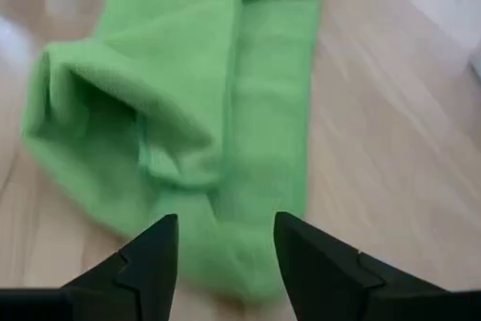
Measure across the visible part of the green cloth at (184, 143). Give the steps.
Actual span ≈ 14.7 cm
Edge pixels: (22, 132), (306, 152)
Span in the image = √((306 − 22)² + (152 − 132)²) = 285 px
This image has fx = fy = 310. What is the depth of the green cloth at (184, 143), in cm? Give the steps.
Depth = focal length × actual span ÷ span in the image = 310 × 14.7 ÷ 285 = 16.0 cm
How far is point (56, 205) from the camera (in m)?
0.159
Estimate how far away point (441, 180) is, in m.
0.155
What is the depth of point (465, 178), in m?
0.154
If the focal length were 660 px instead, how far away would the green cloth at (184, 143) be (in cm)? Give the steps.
Depth = focal length × actual span ÷ span in the image = 660 × 14.7 ÷ 285 = 34.0 cm
